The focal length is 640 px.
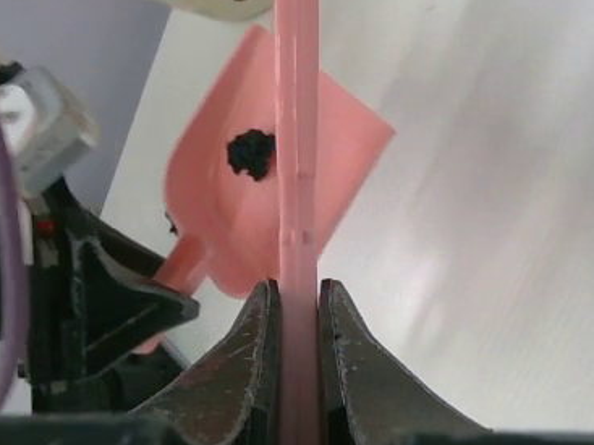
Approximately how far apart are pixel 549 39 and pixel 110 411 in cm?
46.6

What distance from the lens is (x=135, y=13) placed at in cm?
78.5

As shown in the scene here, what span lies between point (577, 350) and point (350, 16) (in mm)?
326

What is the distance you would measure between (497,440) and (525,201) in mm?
397

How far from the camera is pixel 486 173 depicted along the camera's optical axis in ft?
1.408

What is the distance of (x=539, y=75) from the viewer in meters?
0.410

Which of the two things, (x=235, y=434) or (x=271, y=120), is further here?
(x=271, y=120)

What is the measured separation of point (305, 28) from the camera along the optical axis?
0.459 feet

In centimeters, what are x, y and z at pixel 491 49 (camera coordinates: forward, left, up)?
(43.8, -13.7, 12.2)

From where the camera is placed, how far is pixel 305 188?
0.152 m

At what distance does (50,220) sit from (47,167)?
0.124 ft

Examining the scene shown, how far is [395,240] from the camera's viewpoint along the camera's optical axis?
475 mm

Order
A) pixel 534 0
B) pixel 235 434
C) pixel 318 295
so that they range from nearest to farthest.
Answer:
pixel 235 434 < pixel 318 295 < pixel 534 0

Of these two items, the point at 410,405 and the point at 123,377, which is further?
the point at 123,377

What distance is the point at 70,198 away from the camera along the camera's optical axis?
308mm

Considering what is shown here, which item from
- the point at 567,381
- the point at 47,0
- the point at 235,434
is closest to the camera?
the point at 235,434

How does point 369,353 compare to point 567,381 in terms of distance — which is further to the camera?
point 567,381

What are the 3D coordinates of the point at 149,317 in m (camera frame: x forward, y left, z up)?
(0.354, 0.081, -0.052)

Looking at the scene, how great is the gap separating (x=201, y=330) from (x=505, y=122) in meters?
0.356

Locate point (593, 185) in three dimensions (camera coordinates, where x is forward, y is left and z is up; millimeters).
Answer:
(376, -180, 23)

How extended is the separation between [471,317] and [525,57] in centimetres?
17.9

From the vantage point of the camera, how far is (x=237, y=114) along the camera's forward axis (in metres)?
0.403

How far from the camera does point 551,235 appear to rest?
1.285ft
